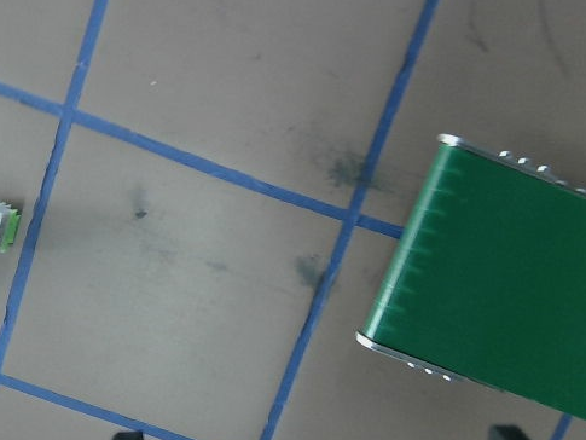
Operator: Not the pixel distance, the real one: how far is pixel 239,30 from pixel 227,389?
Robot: 29.9 centimetres
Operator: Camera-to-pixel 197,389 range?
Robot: 47.9 centimetres
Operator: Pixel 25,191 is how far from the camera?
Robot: 45.0 centimetres
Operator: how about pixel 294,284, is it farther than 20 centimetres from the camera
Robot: Yep
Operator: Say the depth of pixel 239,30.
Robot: 44.0 centimetres
